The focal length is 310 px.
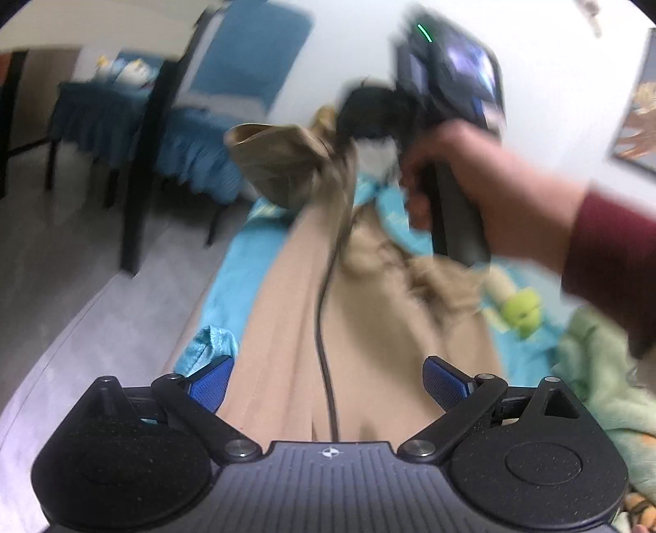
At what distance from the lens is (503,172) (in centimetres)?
14.3

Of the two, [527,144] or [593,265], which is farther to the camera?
[527,144]

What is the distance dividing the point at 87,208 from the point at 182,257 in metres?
0.445

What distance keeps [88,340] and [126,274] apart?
0.253m

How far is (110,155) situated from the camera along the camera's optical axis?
0.735 m

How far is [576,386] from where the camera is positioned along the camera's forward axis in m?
0.440

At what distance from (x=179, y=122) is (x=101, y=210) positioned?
1.468 ft

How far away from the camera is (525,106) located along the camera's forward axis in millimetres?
1001

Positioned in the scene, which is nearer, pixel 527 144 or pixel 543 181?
pixel 543 181

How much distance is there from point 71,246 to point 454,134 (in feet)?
3.239

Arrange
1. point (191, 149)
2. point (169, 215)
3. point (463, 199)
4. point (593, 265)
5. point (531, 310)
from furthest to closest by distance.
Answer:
point (169, 215) → point (191, 149) → point (531, 310) → point (463, 199) → point (593, 265)

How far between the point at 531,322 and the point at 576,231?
0.560 meters

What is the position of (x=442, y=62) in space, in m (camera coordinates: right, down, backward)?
(0.072, -0.144, -0.148)

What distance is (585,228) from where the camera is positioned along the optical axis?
0.376 ft

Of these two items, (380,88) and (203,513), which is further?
(380,88)

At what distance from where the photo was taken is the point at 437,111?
0.161 meters

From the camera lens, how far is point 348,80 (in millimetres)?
1018

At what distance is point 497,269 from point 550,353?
244 millimetres

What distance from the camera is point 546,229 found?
133 mm

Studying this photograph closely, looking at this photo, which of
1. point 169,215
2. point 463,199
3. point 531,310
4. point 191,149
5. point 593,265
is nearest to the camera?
point 593,265

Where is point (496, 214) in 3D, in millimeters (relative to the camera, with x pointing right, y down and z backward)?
(97, -42, -156)

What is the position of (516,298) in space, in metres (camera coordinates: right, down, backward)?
(0.407, 0.027, -0.581)

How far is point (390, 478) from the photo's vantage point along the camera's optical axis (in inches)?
1.98
